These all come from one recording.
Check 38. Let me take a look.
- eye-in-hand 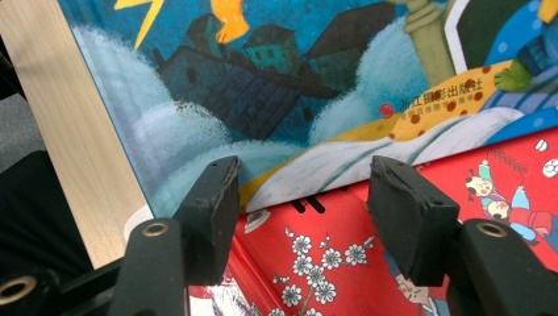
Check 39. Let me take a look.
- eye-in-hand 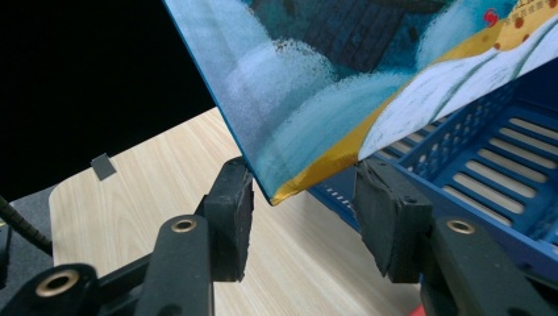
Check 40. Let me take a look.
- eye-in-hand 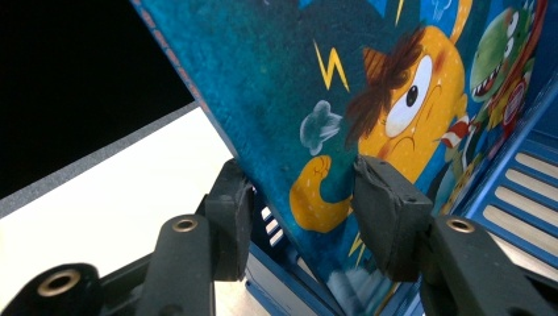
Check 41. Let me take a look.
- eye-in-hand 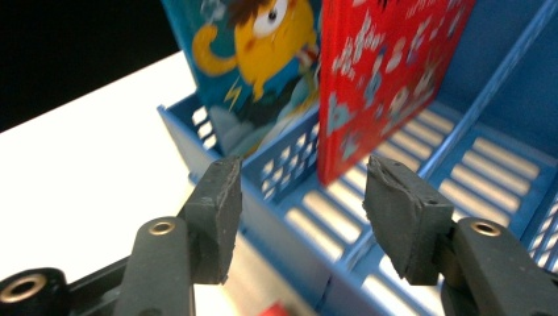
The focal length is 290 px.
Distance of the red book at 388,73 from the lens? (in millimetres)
219
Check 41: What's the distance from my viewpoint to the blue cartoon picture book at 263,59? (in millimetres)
230
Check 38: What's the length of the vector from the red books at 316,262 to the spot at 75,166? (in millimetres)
166
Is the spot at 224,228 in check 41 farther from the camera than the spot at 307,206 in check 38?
No.
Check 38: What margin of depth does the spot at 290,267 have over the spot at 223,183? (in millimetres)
26
